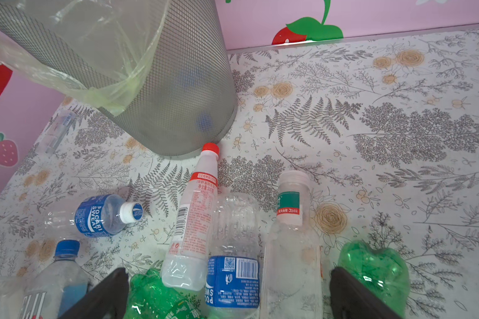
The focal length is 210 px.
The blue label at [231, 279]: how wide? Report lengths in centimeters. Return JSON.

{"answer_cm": 5.9}

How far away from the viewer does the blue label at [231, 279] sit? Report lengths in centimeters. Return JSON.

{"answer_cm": 22.2}

